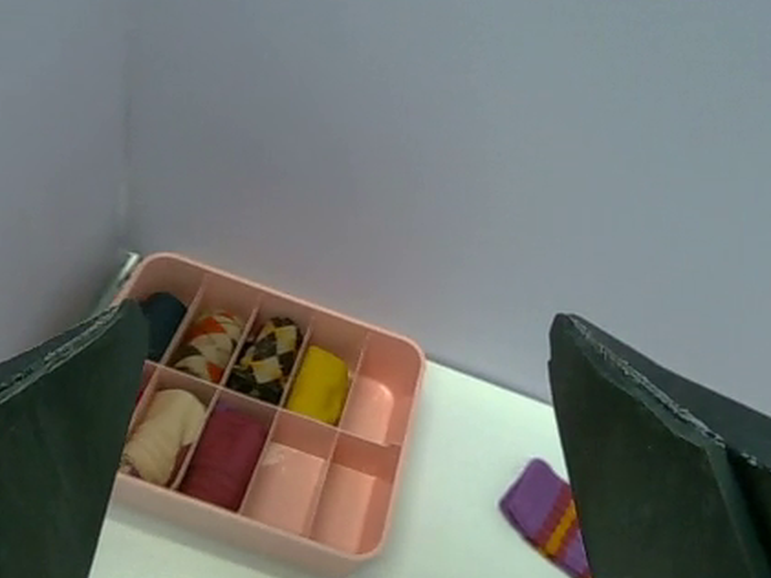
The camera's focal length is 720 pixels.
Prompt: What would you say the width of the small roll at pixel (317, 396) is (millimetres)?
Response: 55 millimetres

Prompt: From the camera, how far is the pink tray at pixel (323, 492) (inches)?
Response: 26.7 inches

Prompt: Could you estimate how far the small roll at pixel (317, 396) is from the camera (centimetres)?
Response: 71.2 centimetres

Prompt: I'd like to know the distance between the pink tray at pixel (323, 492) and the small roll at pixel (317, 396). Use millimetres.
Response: 92 millimetres

